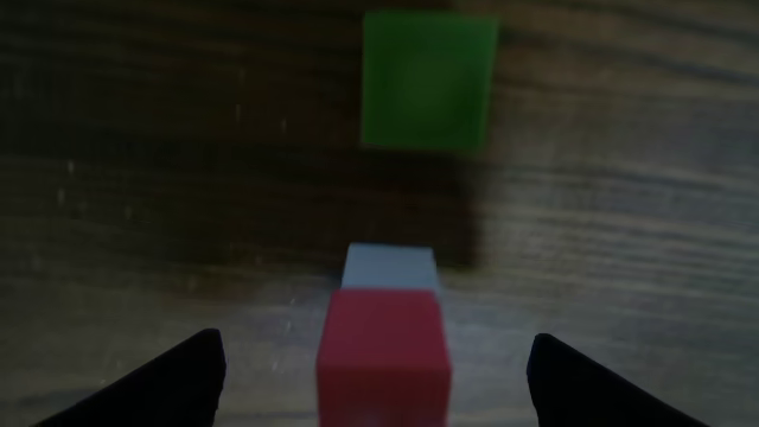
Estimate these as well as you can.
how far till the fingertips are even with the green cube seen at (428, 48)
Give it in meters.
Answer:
Around 0.014 meters
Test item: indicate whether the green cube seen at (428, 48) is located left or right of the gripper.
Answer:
Right
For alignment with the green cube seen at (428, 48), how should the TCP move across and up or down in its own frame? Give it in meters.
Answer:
0.010 meters right and 0.071 meters up
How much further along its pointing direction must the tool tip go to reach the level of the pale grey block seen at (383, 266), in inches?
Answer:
Around 0.8 inches
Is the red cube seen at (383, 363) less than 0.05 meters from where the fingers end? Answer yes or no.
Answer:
Yes
